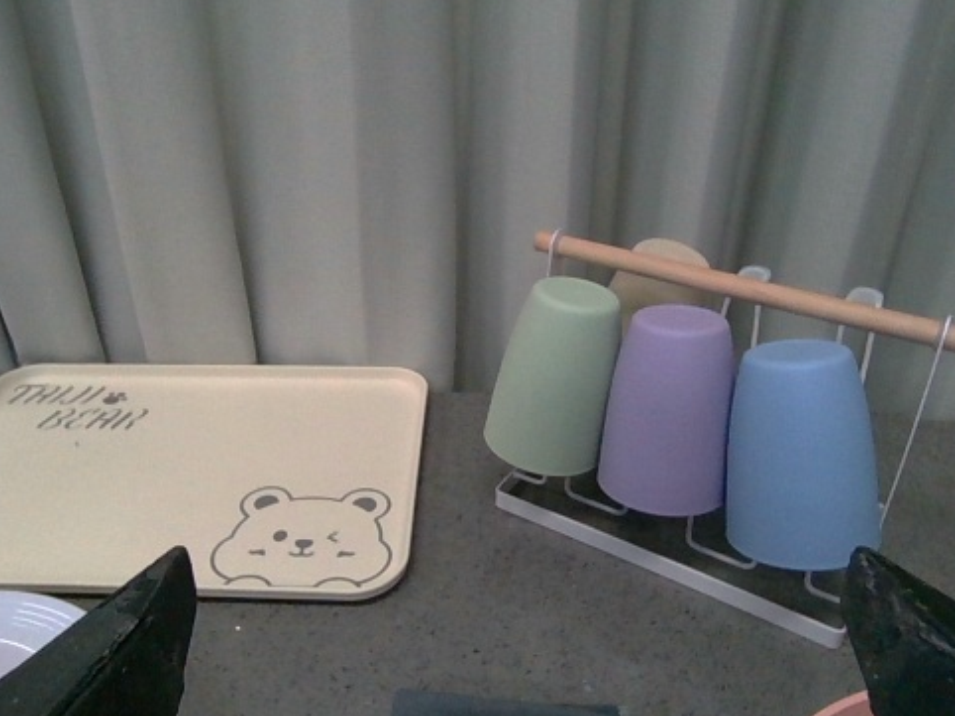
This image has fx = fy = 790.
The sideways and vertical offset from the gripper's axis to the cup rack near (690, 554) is 5.8 inches right and 10.4 inches down.
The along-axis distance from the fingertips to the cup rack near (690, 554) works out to 11.7 inches.
